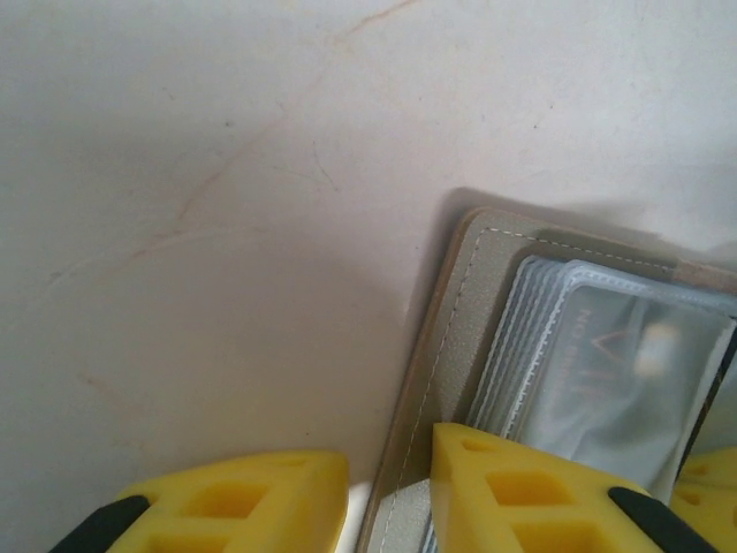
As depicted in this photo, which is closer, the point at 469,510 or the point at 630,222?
the point at 469,510

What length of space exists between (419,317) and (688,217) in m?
0.069

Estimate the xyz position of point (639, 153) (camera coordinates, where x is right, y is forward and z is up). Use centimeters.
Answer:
(5.5, 9.2, 2.5)

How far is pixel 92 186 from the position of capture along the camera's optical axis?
0.198ft

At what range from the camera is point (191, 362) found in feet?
0.235

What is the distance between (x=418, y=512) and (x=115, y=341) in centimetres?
6.7

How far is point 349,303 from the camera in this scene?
3.08 inches

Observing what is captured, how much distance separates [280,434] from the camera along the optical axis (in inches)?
3.17

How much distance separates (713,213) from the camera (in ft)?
0.341

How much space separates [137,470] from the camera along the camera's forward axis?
0.240 feet

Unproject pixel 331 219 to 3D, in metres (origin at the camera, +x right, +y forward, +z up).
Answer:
(-0.006, 0.073, 0.009)

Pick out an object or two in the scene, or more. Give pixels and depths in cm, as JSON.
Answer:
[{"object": "card holder", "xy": [461, 300], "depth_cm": 8.3}]

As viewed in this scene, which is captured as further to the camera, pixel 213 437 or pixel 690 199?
pixel 690 199

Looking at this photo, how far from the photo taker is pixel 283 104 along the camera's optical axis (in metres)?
0.066

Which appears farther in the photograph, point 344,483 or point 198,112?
point 344,483

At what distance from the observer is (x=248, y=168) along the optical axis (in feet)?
0.218

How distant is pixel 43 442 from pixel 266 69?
64 mm
